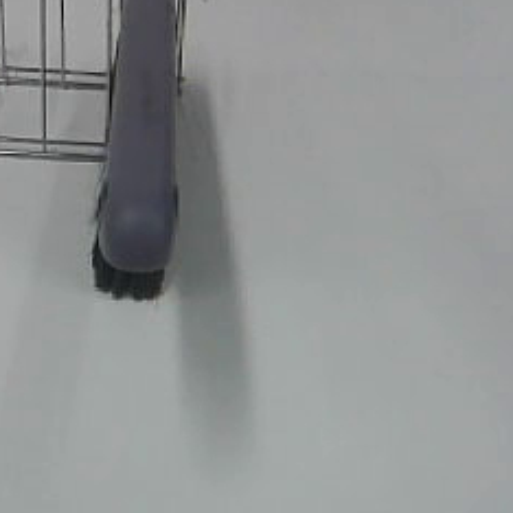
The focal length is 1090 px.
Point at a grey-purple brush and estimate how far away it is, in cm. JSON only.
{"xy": [141, 117], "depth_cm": 46.5}
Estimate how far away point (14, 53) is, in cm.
73.2
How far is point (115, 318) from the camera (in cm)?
54.4
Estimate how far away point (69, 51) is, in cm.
73.7
